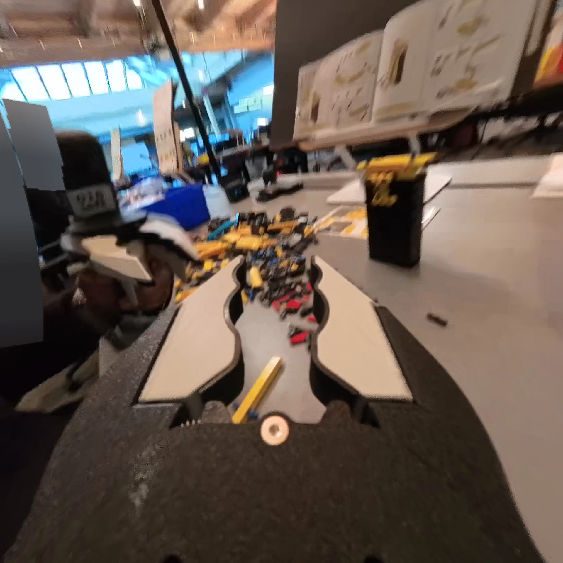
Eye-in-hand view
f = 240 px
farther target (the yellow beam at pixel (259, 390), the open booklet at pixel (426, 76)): the open booklet
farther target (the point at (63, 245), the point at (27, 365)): the point at (27, 365)
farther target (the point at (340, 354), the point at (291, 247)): the point at (291, 247)
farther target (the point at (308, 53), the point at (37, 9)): the point at (37, 9)
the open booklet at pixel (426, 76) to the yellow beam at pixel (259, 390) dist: 451 mm
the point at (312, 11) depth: 446 mm
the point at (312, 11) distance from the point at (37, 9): 6418 mm
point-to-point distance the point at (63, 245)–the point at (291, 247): 282 mm
